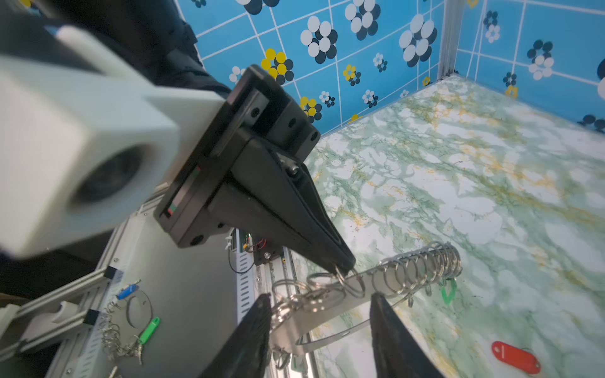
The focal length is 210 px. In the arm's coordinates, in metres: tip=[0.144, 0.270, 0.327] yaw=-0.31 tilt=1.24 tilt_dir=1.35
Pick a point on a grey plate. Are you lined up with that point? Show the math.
Grey plate: pixel (330, 311)
Going straight down, the gripper lands at: (328, 317)
Gap right in the image ≈ 0.000 m
Gap up in the image ≈ 0.002 m
Image right, in the arm's axes = (cos(yaw), sin(yaw)) = (cos(-0.31), sin(-0.31)) = (0.952, -0.305)
Image up, in the arm's axes = (-sin(yaw), cos(yaw)) = (0.305, 0.952)
Move = gap right × image right + gap up × image up = 0.000 × (0.952, -0.305) + 0.002 × (0.305, 0.952) = (0.001, 0.002) m
Goal = tip + move = (0.144, 0.270) + (0.001, 0.002) = (0.145, 0.272) m
Length of the move = √(0.001² + 0.002²) = 0.002 m
Lined up (within 0.02 m)? 0.002 < 0.02, so yes
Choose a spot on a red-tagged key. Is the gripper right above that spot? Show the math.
Red-tagged key: pixel (515, 357)
Going straight down, the gripper lands at: (328, 317)
Gap right in the image ≈ 0.187 m
Gap up in the image ≈ 0.005 m (measured parallel to the ground, though from here the point appears below the landing spot)
Image right, in the arm's axes = (cos(yaw), sin(yaw)) = (cos(-0.31), sin(-0.31)) = (0.952, -0.305)
Image up, in the arm's axes = (-sin(yaw), cos(yaw)) = (0.305, 0.952)
Move = gap right × image right + gap up × image up = 0.187 × (0.952, -0.305) + 0.005 × (0.305, 0.952) = (0.180, -0.052) m
Goal = tip + move = (0.144, 0.270) + (0.180, -0.052) = (0.324, 0.218) m
Length of the move = √(0.180² + (-0.052)²) = 0.187 m
Lined up (within 0.02 m)? 0.187 ≥ 0.02, so no
